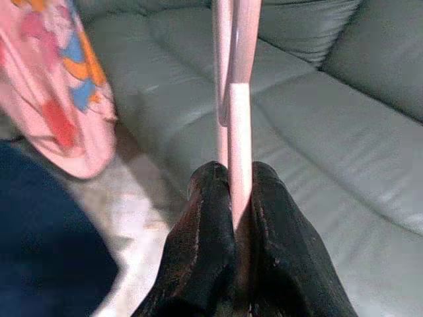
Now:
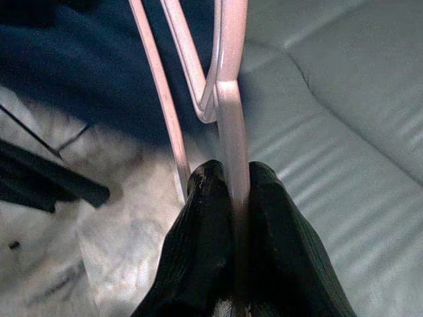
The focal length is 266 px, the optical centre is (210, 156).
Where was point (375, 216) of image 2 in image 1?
[337, 217]
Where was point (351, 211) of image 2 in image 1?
[320, 213]
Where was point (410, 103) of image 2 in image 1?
[343, 144]
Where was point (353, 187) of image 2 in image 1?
[318, 197]
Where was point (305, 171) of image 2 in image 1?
hidden
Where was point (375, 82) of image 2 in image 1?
[319, 129]
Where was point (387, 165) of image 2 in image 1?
[336, 184]
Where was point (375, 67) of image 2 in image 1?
[317, 118]
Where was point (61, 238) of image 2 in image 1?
out of view
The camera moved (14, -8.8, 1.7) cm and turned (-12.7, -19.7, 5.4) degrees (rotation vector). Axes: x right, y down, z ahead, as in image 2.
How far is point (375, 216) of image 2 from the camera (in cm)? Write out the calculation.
Same point in image 1: (337, 217)
Lens distortion: small
With the camera's turn undone = (337, 217) rotated by (12.7, 19.7, -5.4) degrees = (477, 145)
Parallax in x = 477 - 375 = 102 px
Pixels from centre = 477 - 210 = 267 px
Depth = (focal length * move right - pixels from centre * move ahead) / parallax = (266 * 14 - 267 * 1.7) / 102 = (3724 - 453.9) / 102 = 3270.1 / 102 = 32.1 cm
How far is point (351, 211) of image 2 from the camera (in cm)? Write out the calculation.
Same point in image 1: (320, 213)
Lens distortion: small
With the camera's turn undone = (320, 213) rotated by (12.7, 19.7, -5.4) degrees = (450, 141)
Parallax in x = 450 - 351 = 99 px
Pixels from centre = 450 - 210 = 240 px
Depth = (focal length * move right - pixels from centre * move ahead) / parallax = (266 * 14 - 240 * 1.7) / 99 = (3724 - 408) / 99 = 3316 / 99 = 33.5 cm
